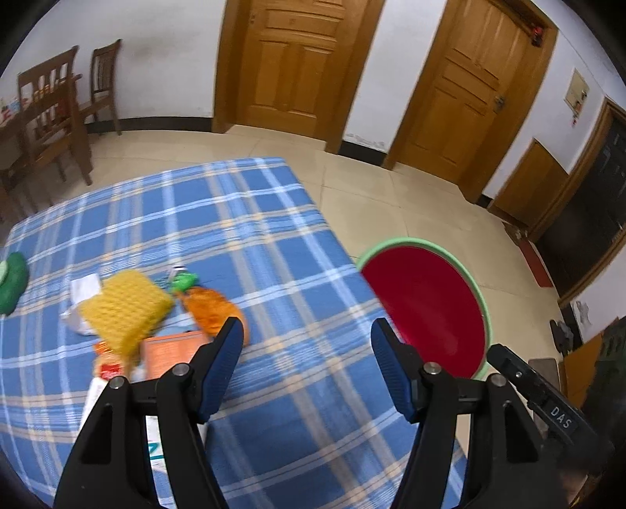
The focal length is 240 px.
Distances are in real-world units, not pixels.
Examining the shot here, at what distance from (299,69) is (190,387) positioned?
6.290ft

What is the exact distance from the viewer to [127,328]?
13.3 cm

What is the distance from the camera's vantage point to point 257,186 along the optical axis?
32.4 cm

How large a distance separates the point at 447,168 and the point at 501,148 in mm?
582

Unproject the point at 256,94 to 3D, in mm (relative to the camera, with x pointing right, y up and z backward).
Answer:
(-413, 1276, -1513)

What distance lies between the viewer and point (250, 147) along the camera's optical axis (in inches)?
59.02

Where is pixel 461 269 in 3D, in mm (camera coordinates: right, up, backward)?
(250, -17, -341)

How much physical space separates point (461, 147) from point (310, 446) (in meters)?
2.30

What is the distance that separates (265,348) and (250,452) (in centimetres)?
9.0

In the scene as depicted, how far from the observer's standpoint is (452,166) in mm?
1805

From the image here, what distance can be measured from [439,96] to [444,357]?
189.8 cm

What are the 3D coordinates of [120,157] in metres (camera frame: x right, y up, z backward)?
(-1.367, 0.732, -1.215)

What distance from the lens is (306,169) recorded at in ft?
4.74

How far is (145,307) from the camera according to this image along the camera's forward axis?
159 millimetres

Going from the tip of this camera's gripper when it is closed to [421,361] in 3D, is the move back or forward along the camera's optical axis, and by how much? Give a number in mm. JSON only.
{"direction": "back", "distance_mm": 53}

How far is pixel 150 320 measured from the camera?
0.517 feet

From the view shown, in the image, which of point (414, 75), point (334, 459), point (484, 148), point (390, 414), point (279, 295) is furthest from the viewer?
point (484, 148)

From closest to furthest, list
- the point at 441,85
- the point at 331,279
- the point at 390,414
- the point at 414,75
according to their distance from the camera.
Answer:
the point at 390,414, the point at 331,279, the point at 414,75, the point at 441,85

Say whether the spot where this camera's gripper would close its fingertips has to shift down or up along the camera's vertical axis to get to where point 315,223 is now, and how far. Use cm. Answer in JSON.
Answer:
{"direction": "up", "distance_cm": 8.0}

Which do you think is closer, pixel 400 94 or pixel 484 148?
pixel 400 94

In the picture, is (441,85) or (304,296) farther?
(441,85)

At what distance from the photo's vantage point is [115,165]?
1155 mm

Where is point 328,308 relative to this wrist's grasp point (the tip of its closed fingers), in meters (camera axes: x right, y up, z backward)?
(0.018, -0.012, -0.096)

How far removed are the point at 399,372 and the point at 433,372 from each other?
13 mm

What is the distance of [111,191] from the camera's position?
26.4cm

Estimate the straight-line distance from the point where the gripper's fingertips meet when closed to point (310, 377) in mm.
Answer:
81

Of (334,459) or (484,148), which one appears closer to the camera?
(334,459)
